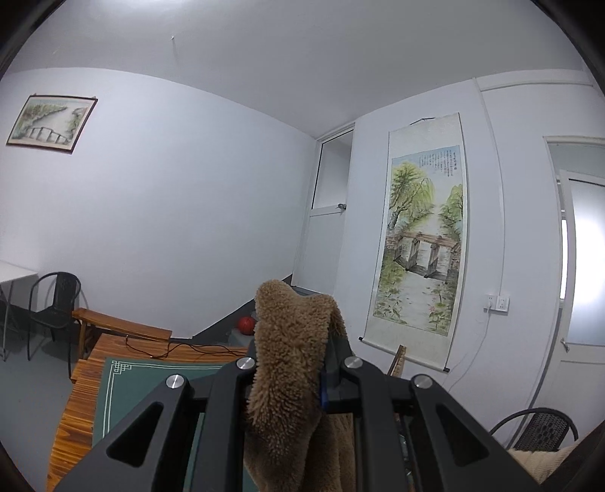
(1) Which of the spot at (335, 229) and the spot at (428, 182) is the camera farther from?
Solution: The spot at (335, 229)
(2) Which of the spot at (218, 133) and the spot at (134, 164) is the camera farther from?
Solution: The spot at (218, 133)
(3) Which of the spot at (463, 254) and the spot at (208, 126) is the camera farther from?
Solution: The spot at (208, 126)
